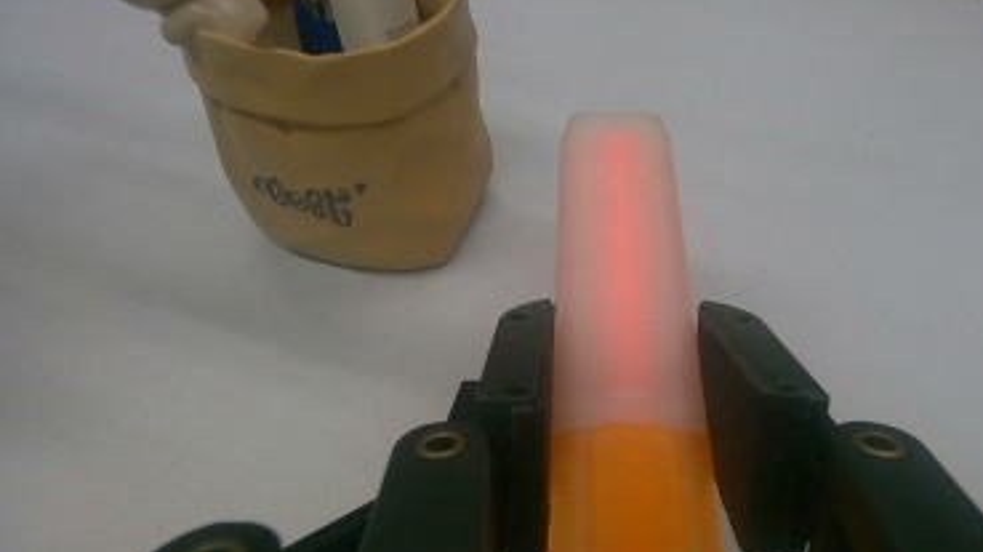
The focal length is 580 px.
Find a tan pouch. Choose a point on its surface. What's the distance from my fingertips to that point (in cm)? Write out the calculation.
Where the fingertips would meet: at (611, 356), depth ≈ 11.2 cm
Tan pouch: at (350, 132), depth ≈ 15.0 cm
Forward = object depth − fingertip depth = 15.0 − 11.2 = 3.8 cm
Right of the fingertips ≈ -6.5 cm
Down from the fingertips ≈ -5.5 cm
Total distance = √(forward² + right² + down²) = √(3.8² + (-6.5)² + (-5.5)²) = 9.3 cm
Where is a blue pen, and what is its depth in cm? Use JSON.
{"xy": [318, 38], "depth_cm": 17.4}
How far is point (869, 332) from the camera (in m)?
0.182
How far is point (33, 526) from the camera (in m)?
0.142
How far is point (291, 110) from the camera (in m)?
0.146
